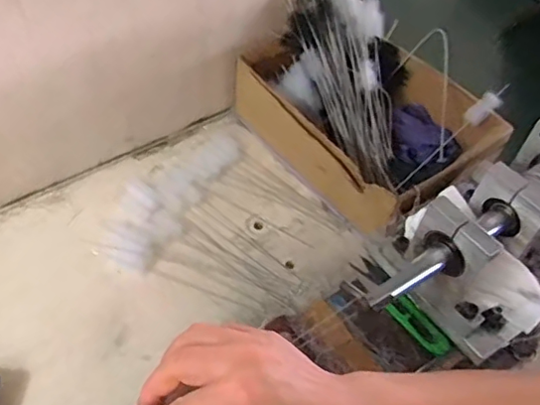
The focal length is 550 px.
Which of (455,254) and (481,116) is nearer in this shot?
(455,254)

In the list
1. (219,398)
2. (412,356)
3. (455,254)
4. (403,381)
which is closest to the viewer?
(219,398)

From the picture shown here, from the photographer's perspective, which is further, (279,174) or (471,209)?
(279,174)

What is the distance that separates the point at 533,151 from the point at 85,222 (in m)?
0.465

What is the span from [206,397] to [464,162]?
15.85 inches

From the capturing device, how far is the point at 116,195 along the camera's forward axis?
2.100ft

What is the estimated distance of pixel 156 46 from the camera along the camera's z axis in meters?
0.629

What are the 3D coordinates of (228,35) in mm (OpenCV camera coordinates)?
(-52, -206, 678)

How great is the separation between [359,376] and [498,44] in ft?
7.297

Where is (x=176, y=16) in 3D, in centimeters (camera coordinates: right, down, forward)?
(-10.7, -20.9, 61.3)

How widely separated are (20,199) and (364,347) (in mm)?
424

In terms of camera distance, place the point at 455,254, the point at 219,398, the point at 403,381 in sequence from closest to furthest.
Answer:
the point at 219,398 < the point at 403,381 < the point at 455,254

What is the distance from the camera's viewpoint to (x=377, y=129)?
26.53 inches

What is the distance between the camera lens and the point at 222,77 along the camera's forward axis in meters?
0.721

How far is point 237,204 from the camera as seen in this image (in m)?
0.661

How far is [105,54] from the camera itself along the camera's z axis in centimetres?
59.2

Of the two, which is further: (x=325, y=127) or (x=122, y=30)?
(x=325, y=127)

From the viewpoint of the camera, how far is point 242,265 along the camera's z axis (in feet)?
1.996

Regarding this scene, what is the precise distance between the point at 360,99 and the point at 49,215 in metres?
0.396

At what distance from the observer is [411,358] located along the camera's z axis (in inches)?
20.07

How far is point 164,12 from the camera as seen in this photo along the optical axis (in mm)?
601

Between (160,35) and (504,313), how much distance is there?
1.486 feet

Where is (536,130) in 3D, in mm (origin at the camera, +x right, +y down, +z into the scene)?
(232, -63, 513)
